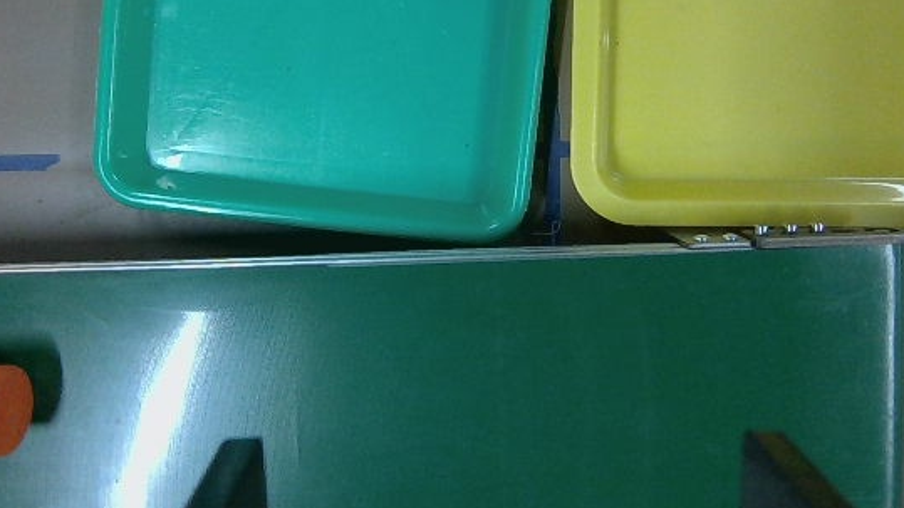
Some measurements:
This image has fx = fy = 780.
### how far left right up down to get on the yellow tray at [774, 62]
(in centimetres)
Move 18.2 cm to the right and 8.8 cm up.

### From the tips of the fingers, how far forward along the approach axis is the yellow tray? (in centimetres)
30.6 cm.

